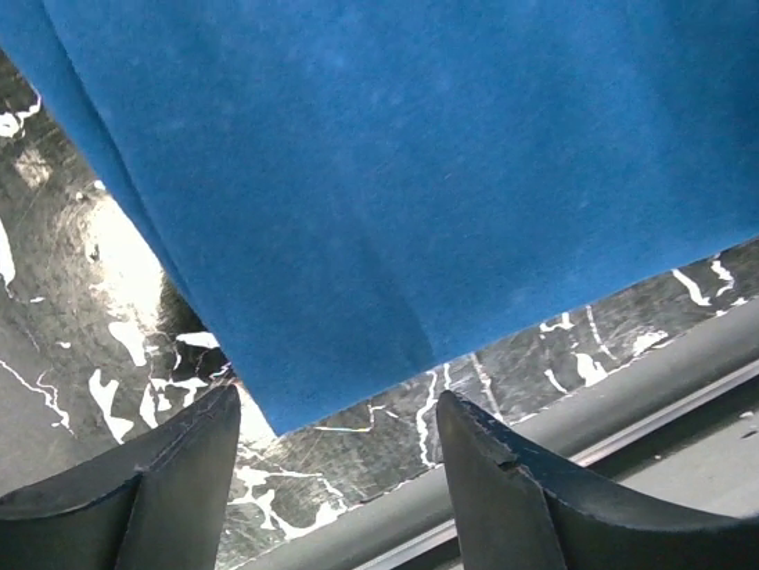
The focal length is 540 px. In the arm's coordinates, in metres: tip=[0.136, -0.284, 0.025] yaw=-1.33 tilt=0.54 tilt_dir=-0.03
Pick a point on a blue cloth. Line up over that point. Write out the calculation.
Blue cloth: pixel (376, 186)
Going straight down, the gripper lands at: (332, 388)
Error right in the image ≈ 0.010 m
Error up in the image ≈ 0.058 m
Image right, in the arm's axes = (cos(yaw), sin(yaw)) = (cos(-1.33), sin(-1.33)) = (0.238, -0.971)
Image up, in the arm's axes = (-sin(yaw), cos(yaw)) = (0.971, 0.238)
Move = error right × image right + error up × image up = 0.010 × (0.238, -0.971) + 0.058 × (0.971, 0.238) = (0.059, 0.004) m
Target = tip + move = (0.136, -0.284) + (0.059, 0.004) = (0.195, -0.280) m
Length of the move = √(0.059² + 0.004²) = 0.059 m
Lined up before moving (within 0.02 m)? 0.059 ≥ 0.02, so no
